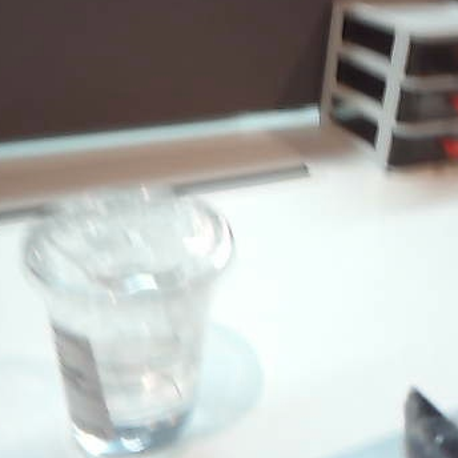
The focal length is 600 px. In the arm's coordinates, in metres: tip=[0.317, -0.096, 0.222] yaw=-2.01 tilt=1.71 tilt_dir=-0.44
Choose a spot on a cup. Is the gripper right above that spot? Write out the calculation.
Cup: pixel (127, 330)
Spot straight below the gripper: below the picture
Error right in the picture ≈ -0.033 m
Error up in the picture ≈ 0.137 m
Picture right, in the arm's axes = (cos(yaw), sin(yaw)) = (cos(-2.01), sin(-2.01)) = (-0.425, -0.905)
Picture up, in the arm's axes = (-sin(yaw), cos(yaw)) = (0.905, -0.425)
Move = error right × picture right + error up × picture up = -0.033 × (-0.425, -0.905) + 0.137 × (0.905, -0.425) = (0.138, -0.028) m
Target = tip + move = (0.317, -0.096) + (0.138, -0.028) = (0.455, -0.124) m
Length of the move = √(0.138² + (-0.028)²) = 0.141 m
Lined up (within 0.02 m)? 0.141 ≥ 0.02, so no
